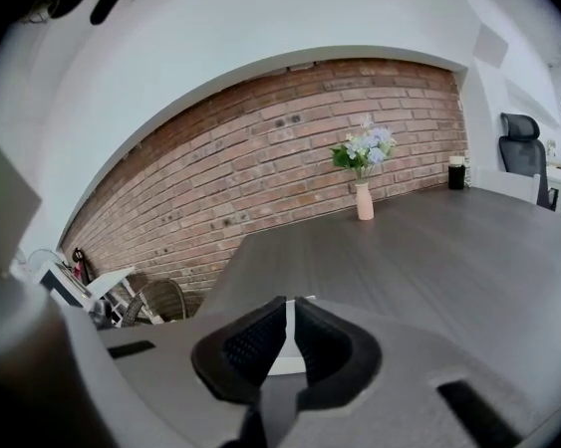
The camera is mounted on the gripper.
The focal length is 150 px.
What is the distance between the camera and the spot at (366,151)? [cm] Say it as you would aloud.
thirty-five centimetres

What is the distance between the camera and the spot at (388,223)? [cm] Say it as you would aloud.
forty-one centimetres

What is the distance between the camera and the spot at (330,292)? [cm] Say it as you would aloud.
twenty-six centimetres

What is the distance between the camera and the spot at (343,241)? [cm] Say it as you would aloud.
forty-one centimetres

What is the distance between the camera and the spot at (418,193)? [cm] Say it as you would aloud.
fifty-four centimetres

